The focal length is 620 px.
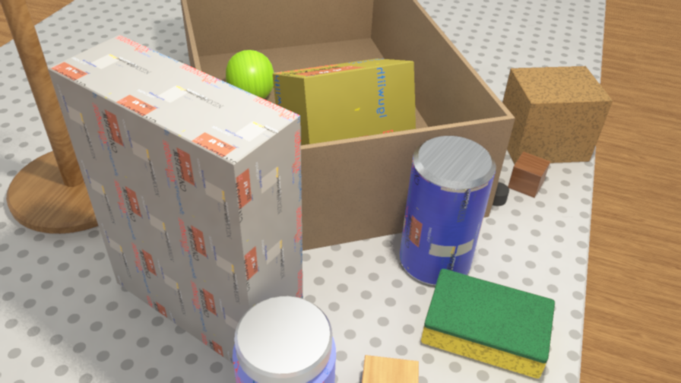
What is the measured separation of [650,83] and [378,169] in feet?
5.966

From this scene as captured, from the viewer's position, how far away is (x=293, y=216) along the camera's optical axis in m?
0.416

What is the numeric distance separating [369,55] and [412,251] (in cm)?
39.3

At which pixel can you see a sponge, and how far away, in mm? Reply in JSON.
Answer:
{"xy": [490, 323], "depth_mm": 490}

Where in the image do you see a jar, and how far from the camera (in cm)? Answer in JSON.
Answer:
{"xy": [284, 343], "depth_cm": 38.6}

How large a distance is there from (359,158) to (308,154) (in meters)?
0.046

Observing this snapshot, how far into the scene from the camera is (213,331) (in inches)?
18.67

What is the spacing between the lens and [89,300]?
0.529 metres

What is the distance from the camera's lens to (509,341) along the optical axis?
18.80 inches

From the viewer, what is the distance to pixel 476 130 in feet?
1.766

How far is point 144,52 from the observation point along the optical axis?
41.9 cm

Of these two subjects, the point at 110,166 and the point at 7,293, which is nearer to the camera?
the point at 110,166

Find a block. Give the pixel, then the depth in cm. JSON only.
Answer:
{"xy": [528, 174], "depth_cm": 63.1}

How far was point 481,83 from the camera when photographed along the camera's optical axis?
58.2 cm

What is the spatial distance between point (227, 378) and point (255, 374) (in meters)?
0.114

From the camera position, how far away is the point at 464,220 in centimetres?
49.6

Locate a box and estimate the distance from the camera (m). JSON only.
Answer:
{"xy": [349, 99], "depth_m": 0.584}

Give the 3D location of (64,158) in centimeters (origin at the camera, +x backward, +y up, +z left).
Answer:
(-59.1, 3.1, 26.2)

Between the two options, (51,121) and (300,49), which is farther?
(300,49)

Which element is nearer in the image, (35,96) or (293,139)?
(293,139)

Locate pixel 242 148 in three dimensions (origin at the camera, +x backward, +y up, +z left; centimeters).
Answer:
(-34.4, 2.4, 5.4)
